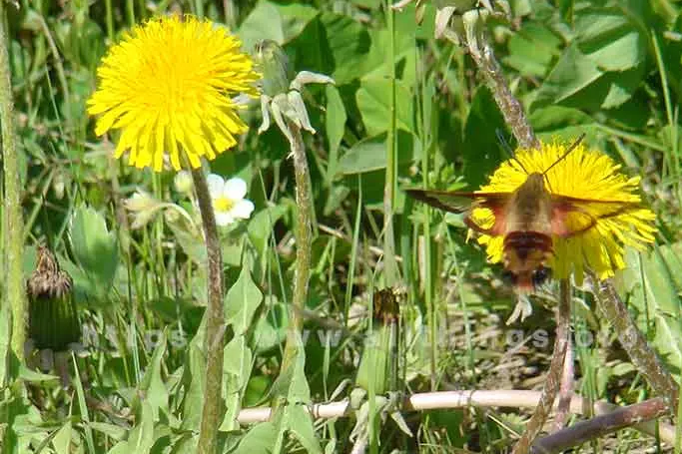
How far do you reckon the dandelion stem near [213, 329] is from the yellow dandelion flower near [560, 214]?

72 mm

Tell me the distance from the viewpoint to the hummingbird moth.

340 mm

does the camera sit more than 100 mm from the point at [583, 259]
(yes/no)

yes

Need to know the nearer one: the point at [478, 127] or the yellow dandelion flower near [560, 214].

the yellow dandelion flower near [560, 214]

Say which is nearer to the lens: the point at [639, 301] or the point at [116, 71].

the point at [116, 71]

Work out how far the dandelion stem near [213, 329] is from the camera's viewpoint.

362 mm

